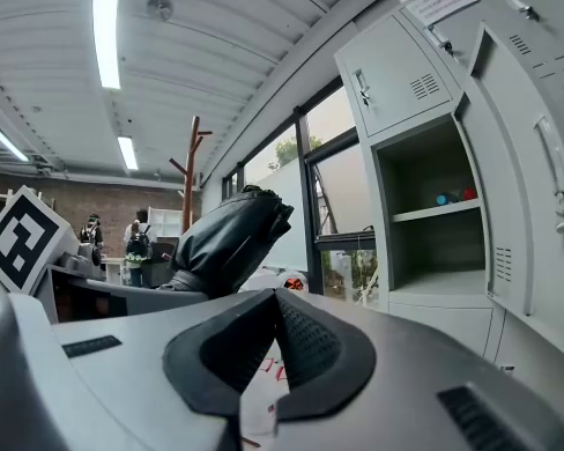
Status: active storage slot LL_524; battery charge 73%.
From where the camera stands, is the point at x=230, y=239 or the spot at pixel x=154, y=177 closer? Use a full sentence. When the point at x=230, y=239 and the spot at pixel x=154, y=177 are compared by distance to the camera, the closer is the point at x=230, y=239.
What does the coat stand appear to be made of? It appears to be made of wood.
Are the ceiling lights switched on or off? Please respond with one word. On
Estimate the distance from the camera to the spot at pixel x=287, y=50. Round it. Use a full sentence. The camera depth at the spot at pixel x=287, y=50 is 1.2 meters.
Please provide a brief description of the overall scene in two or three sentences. The photo shows an indoor room viewed past a grey gripper with black jaw pads. Pale grey lockers stand on the right beside dark-framed windows, and a coat stand rises near the centre. People are visible in the background in front of a brick wall.
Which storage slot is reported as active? Slot LL_524
